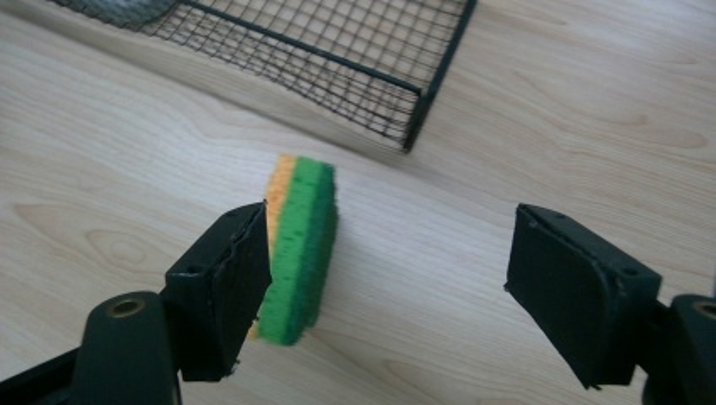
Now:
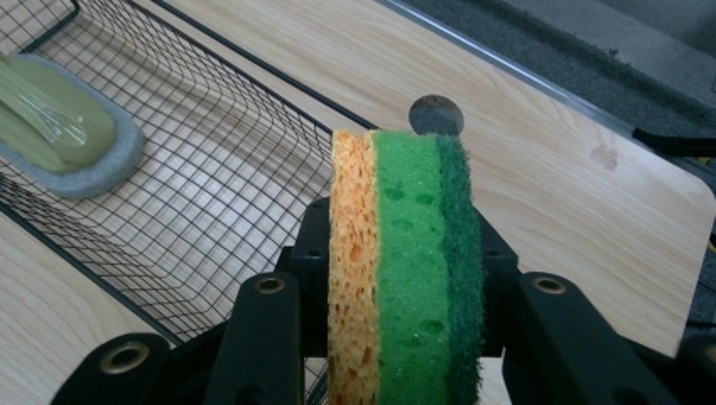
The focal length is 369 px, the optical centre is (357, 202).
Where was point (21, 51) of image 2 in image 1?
out of view
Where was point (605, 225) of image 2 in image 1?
out of view
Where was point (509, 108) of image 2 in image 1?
out of view
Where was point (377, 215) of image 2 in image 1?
moved
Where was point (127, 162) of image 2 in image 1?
out of view
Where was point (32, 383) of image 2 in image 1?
[149, 176]
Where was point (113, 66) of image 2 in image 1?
out of view
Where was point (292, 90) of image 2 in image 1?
out of view
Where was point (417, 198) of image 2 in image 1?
moved
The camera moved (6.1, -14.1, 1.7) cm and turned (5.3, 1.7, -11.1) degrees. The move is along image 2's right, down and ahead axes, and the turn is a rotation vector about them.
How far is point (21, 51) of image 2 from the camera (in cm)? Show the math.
In image 1: out of view, so can't triangulate
Depth by eye ≈ 31.0 cm
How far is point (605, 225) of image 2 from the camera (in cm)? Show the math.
In image 1: out of view, so can't triangulate
Depth by eye ≈ 30.3 cm
